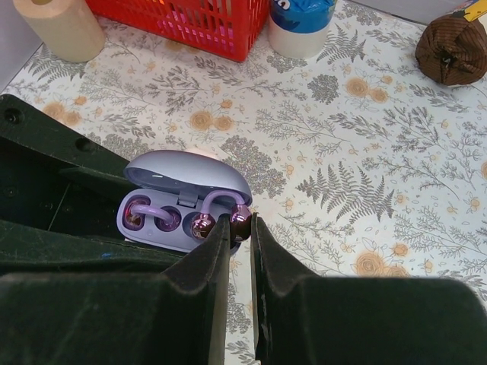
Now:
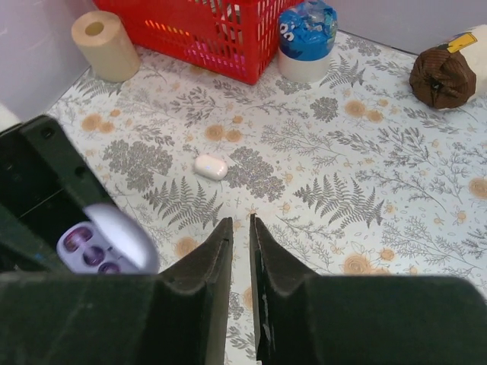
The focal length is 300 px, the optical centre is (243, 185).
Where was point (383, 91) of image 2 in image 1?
[386, 66]
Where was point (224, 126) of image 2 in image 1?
[211, 112]
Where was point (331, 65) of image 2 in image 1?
[328, 37]
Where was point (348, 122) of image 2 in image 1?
[350, 103]
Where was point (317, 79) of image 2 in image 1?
[314, 54]
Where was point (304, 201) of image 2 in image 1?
[308, 195]
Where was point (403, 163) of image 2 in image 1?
[412, 148]
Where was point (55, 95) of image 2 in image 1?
[4, 80]
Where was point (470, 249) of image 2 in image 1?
[485, 238]
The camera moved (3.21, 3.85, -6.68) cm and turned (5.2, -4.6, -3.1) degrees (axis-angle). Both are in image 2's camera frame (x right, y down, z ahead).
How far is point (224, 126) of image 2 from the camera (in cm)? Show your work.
In image 1: (211, 112)
Lens distortion: small
With the camera's turn undone = (211, 112) rotated by (-5.2, 4.6, 3.1) degrees = (239, 140)
Disparity in x = 239 - 224 = 15 px
Pixels from centre = 239 - 243 = -4 px
Depth = (focal length * move right - pixels from centre * move ahead) / disparity = (300 * 3.21 - (-4) * (-6.68)) / 15 = (963 - 26.72) / 15 = 936.28 / 15 = 62.4 cm
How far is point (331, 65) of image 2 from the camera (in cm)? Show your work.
In image 1: (328, 37)
Lens distortion: small
With the camera's turn undone = (328, 37) rotated by (-5.2, 4.6, 3.1) degrees = (358, 71)
Disparity in x = 358 - 331 = 27 px
Pixels from centre = 358 - 243 = 115 px
Depth = (focal length * move right - pixels from centre * move ahead) / disparity = (300 * 3.21 - 115 * (-6.68)) / 27 = (963 - (-768.2)) / 27 = 1731.2 / 27 = 64.1 cm
